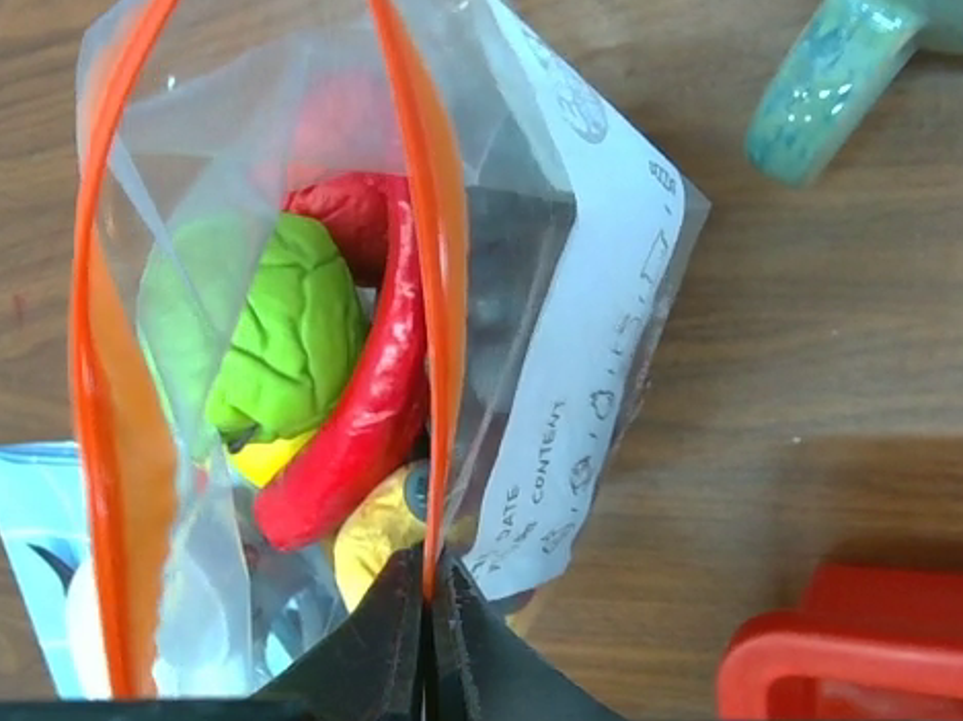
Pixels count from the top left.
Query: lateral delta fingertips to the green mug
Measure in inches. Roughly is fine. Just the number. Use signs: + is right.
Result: 4
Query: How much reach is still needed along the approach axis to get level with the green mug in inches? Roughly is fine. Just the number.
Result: 4
